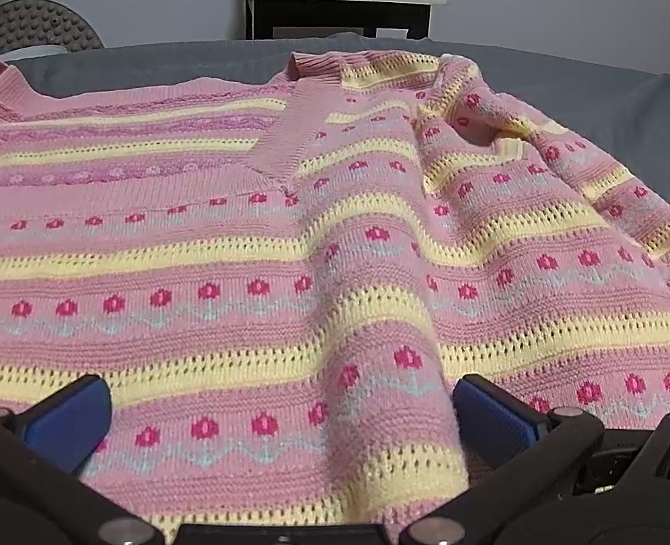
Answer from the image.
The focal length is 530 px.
<question>Camera distance of the sweater located at (202, 262)? [metres] Return JSON.</question>
<answer>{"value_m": 0.173}</answer>
<question>Camera distance of the spot at (29, 122)? [metres] Return JSON.</question>
<answer>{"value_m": 0.252}</answer>
<question>Camera distance of the spot at (238, 136)? [metres] Return JSON.</question>
<answer>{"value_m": 0.251}</answer>
<question>Camera distance of the spot at (286, 43)? [metres] Return JSON.</question>
<answer>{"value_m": 0.388}</answer>
<question>Camera distance of the spot at (651, 35)? [metres] Return JSON.</question>
<answer>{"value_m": 1.685}</answer>
<question>Camera distance of the spot at (468, 25)? [metres] Return JSON.</question>
<answer>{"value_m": 1.562}</answer>
